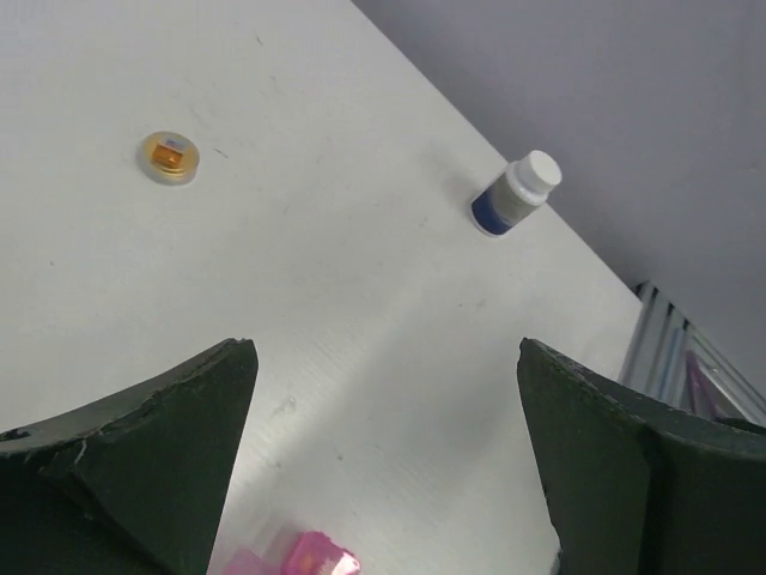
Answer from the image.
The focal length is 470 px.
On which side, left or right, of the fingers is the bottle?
Right.
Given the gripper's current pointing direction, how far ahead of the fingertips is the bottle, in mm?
Around 275 mm.
